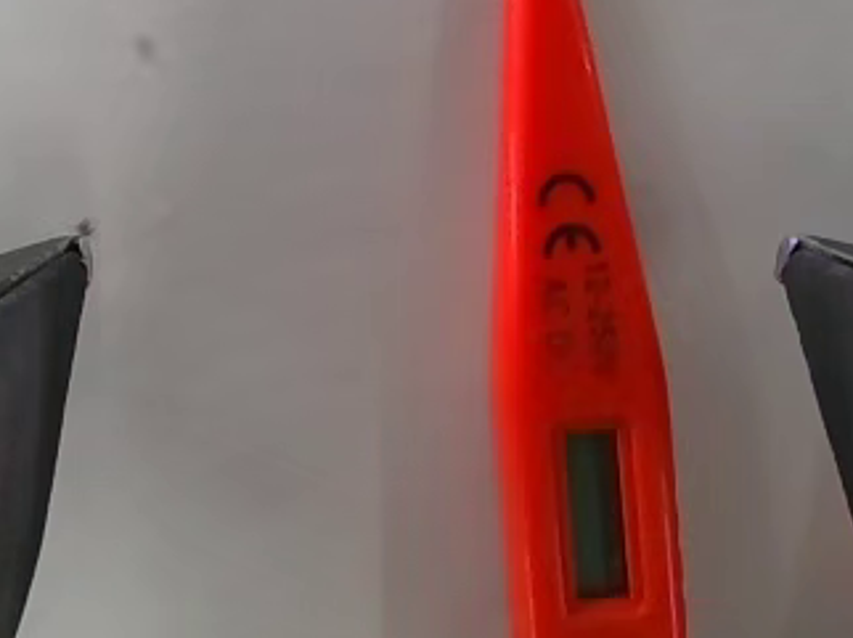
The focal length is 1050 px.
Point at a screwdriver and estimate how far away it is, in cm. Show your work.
Pixel: (581, 382)
Edge pixels: (495, 291), (643, 280)
Size in the image = sqrt((643 - 495)^2 + (291 - 280)^2) = 148 px
Real size ≈ 1.4 cm
Distance from the camera = focal length * real size / size in the image = 1050 * 1.4 / 148 = 9.9 cm
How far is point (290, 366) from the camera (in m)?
0.11
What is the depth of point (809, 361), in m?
0.10
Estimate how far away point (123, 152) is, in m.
0.11
